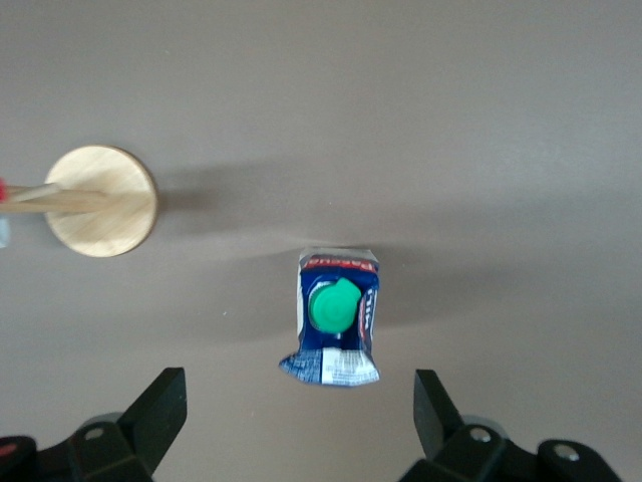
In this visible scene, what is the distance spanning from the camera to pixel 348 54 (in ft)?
1.38

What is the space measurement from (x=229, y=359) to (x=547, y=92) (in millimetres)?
470

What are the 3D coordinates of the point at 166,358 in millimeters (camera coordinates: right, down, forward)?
(-188, 135, 460)

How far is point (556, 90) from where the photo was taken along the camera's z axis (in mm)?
423

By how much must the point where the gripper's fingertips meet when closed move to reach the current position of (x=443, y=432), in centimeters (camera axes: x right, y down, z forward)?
(4.5, -0.8, -5.2)

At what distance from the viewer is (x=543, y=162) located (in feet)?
1.42

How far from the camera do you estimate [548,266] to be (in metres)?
0.44

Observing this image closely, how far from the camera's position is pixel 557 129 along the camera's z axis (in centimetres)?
42.7

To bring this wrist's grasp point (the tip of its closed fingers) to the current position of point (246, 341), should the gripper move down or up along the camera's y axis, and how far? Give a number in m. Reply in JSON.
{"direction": "down", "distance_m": 0.051}

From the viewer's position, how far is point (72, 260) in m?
0.45

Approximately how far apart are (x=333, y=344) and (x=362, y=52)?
0.32 m

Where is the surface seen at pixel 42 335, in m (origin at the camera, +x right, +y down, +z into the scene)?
(-0.334, 0.107, 0.457)

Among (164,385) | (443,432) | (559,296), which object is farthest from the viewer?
(559,296)

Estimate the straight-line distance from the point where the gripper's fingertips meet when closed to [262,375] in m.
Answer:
0.32

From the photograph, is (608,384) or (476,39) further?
(608,384)

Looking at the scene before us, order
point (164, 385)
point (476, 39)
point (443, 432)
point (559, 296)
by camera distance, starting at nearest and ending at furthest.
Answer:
point (443, 432), point (164, 385), point (476, 39), point (559, 296)

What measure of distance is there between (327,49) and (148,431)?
408 millimetres

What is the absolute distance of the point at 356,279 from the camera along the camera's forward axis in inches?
10.35

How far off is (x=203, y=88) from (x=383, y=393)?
40.5 centimetres

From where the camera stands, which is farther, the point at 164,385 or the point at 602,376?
the point at 602,376

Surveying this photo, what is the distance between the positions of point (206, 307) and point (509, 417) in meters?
0.38

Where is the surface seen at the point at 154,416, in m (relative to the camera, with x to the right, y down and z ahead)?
(-0.055, 0.055, 0.125)

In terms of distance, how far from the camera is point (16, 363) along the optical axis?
46.1 centimetres

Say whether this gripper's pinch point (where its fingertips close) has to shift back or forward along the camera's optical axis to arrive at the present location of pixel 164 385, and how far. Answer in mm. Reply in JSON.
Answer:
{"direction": "back", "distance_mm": 29}

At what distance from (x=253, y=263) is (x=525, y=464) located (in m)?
0.37

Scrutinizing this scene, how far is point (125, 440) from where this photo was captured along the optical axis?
110mm
